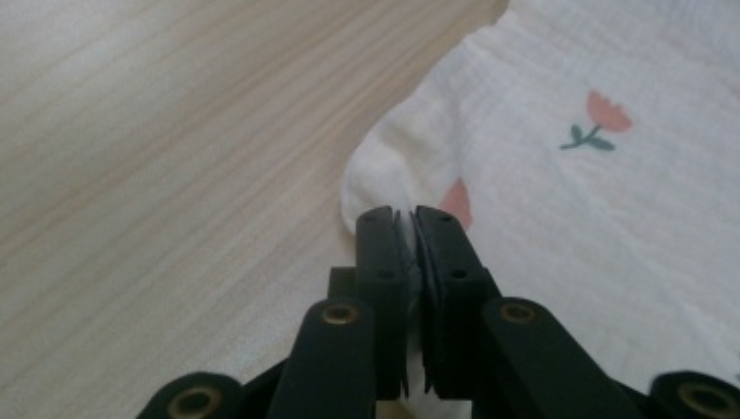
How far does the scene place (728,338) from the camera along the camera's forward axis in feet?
0.340

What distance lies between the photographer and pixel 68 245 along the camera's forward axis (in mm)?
108

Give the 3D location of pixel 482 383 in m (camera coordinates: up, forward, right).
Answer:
(-0.029, 0.074, 0.019)

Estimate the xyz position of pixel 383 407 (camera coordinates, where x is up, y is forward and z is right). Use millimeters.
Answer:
(-39, 86, 3)

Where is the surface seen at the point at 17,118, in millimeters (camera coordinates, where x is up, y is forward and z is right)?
(26, 123, -100)

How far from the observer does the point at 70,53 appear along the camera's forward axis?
13.7 cm

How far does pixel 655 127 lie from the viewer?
158mm

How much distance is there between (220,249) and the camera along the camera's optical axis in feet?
0.373

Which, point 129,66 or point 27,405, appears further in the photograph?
point 129,66

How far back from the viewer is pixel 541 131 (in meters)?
0.140

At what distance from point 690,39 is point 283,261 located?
190 mm

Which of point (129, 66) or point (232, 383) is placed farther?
point (129, 66)

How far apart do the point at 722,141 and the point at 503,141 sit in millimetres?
92

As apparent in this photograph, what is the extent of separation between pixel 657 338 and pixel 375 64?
11.6 centimetres

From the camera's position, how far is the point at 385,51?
0.159 metres

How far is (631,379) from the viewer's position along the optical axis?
9.6cm

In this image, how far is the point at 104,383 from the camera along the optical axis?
9.5cm

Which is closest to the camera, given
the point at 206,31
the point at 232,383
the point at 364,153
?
the point at 232,383

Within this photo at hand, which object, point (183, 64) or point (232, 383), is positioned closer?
point (232, 383)

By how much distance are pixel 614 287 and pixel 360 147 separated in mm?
76

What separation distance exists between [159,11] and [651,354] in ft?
0.584

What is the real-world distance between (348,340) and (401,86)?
0.107m

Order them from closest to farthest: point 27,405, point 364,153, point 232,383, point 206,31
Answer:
point 232,383 < point 27,405 < point 364,153 < point 206,31
